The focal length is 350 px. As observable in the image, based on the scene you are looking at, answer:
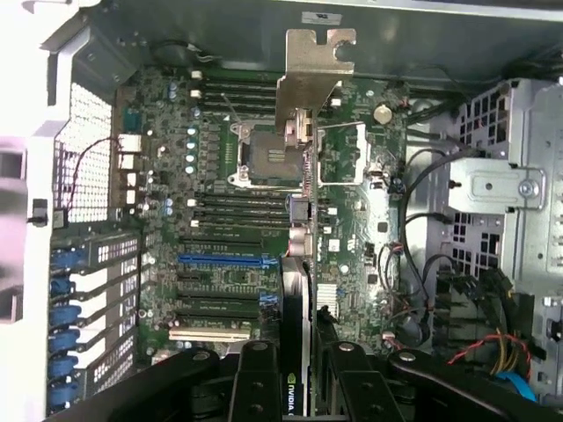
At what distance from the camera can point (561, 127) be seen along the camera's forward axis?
1.001 ft

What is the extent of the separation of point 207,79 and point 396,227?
261 millimetres

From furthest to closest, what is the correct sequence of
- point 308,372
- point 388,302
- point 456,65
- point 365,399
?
point 388,302 > point 456,65 > point 308,372 > point 365,399

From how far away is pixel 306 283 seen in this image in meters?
0.135

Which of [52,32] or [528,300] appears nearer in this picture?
[52,32]

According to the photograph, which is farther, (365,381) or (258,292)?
(258,292)

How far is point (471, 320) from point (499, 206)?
0.106 m

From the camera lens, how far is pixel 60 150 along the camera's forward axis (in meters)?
0.239

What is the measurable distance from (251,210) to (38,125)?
20.4 cm

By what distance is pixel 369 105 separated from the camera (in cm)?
37.9

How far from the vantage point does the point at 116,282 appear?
32.2 cm

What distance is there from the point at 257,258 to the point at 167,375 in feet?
0.936

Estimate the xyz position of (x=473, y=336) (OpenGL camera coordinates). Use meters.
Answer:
(0.175, -0.110, -0.311)

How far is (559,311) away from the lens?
30.4 centimetres

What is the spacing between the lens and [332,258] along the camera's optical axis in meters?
0.382

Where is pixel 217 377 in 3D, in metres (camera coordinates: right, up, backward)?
(-0.018, -0.046, -0.097)

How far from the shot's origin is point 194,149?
374 millimetres
